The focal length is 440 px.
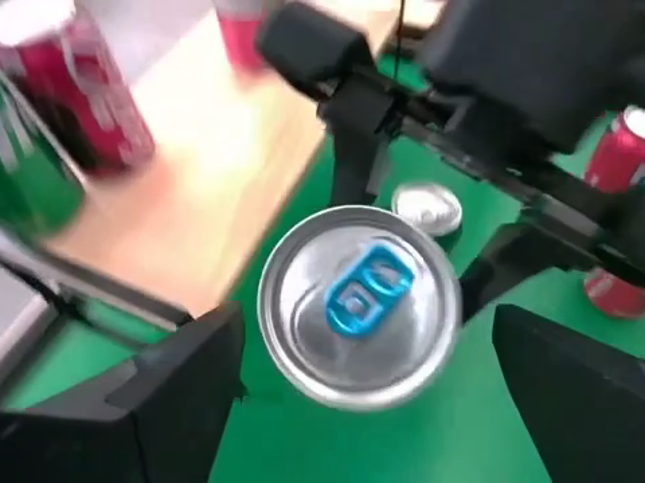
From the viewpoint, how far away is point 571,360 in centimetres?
7.5

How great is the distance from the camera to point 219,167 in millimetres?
356

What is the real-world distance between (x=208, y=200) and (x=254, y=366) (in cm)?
16.9

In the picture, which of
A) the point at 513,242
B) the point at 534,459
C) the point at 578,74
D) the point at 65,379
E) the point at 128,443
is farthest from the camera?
the point at 65,379

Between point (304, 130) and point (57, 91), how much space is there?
181 mm

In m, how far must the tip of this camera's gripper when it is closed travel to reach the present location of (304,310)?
0.02

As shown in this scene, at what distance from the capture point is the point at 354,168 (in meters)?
0.17

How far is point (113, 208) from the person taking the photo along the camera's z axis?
337mm

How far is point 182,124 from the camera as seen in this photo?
1.273 feet

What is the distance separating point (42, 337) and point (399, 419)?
356 millimetres

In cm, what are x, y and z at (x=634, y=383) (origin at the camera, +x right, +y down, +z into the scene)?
(4.7, 2.1, 6.4)

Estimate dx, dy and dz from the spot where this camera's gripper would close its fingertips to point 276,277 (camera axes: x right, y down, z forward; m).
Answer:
(-0.025, -0.010, 0.013)

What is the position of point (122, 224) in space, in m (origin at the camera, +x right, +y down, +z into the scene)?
(-0.150, -0.013, 0.328)

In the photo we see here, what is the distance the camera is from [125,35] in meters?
2.16

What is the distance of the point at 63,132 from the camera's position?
0.991 ft

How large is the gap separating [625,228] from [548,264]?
2.7 centimetres

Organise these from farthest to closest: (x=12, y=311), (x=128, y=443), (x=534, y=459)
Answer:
(x=12, y=311) > (x=534, y=459) > (x=128, y=443)

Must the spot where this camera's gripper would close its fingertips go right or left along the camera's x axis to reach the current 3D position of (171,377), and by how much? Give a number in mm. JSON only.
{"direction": "left", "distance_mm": 36}

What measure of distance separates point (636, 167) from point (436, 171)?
8.05 inches

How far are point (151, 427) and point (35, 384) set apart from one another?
1.461 ft

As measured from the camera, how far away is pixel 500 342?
102 mm

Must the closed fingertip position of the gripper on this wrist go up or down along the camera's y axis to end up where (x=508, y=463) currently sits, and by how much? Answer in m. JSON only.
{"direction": "down", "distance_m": 0.164}

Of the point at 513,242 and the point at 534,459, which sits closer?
the point at 513,242

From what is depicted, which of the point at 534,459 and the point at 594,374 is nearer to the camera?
the point at 594,374

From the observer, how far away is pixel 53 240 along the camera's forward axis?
320mm

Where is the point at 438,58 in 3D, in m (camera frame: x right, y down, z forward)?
(0.029, -0.045, 0.107)
